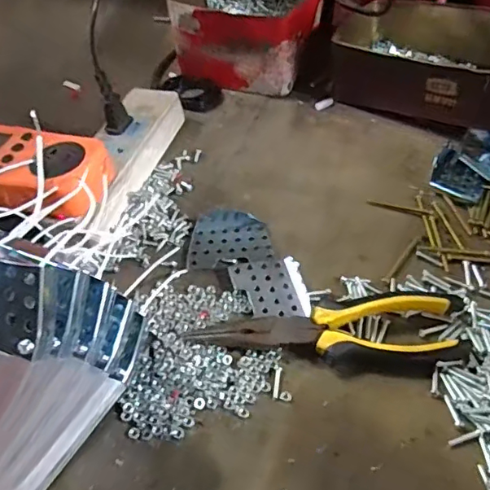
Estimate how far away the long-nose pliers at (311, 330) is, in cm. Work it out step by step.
Opposite edges: (184, 335), (469, 353)
Real size across the line of sight ≈ 19.8 cm
Size in pixels = √((469 − 184)² + (353 − 335)²) = 286 px
Focal length ≈ 520 px
Depth = focal length × real size ÷ size in pixels = 520 × 19.8 ÷ 286 = 36.0 cm
